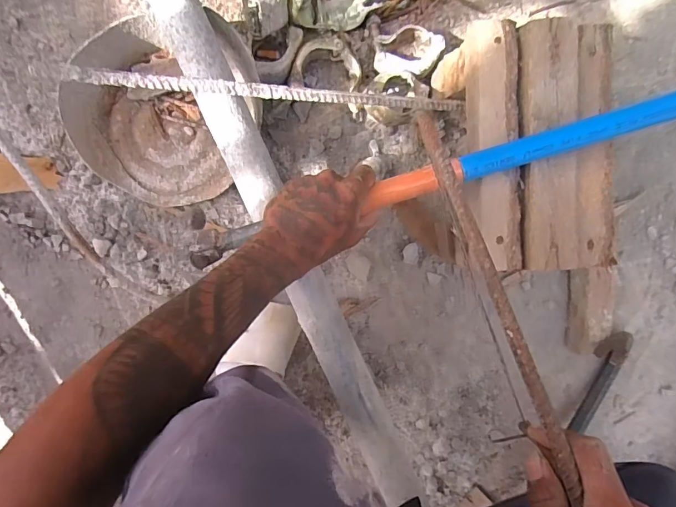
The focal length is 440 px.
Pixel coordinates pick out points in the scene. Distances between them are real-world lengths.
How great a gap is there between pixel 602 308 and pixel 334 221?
0.45m

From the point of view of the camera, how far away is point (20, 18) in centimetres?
52.8

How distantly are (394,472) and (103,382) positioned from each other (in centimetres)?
36.8

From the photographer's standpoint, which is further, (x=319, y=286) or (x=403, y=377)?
(x=403, y=377)

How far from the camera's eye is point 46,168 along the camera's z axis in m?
0.54

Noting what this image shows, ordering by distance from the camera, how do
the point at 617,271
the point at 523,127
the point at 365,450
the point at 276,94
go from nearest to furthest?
the point at 276,94 < the point at 523,127 < the point at 365,450 < the point at 617,271

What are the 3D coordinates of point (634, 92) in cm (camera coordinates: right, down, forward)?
(41.3, -22.5, 63.7)

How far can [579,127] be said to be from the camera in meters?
0.42

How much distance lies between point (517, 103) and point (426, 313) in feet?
0.99

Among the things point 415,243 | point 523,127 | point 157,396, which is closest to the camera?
point 157,396

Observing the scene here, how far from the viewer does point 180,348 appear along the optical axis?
0.29 meters

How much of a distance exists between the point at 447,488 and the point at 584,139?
1.726 ft

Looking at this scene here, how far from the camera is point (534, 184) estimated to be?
1.480 feet

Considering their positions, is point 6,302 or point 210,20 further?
point 6,302

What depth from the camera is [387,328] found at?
628 millimetres

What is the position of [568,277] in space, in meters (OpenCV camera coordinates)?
(0.332, 0.034, 0.654)

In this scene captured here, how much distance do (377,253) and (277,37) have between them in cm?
31.6

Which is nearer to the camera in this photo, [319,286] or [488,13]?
[319,286]

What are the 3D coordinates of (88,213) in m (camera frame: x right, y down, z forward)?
(-0.326, -0.052, 0.557)

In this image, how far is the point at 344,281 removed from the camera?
2.003 ft

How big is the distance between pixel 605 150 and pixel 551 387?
383 millimetres

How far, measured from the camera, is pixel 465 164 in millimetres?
423

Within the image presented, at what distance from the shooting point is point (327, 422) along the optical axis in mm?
629
